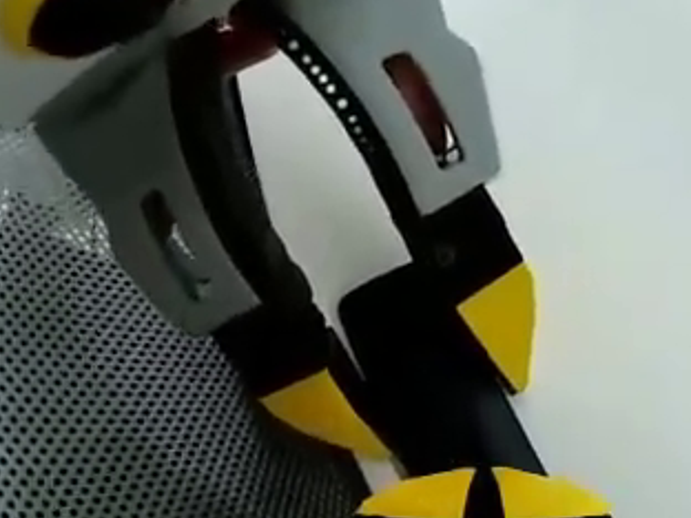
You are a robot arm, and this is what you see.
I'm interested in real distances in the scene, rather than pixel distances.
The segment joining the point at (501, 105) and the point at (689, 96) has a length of 9 cm.
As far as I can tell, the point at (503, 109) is 18 cm from the camera.
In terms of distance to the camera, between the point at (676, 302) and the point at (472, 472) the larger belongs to the point at (676, 302).
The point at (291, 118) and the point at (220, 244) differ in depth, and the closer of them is the point at (220, 244).
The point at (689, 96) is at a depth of 15 cm.
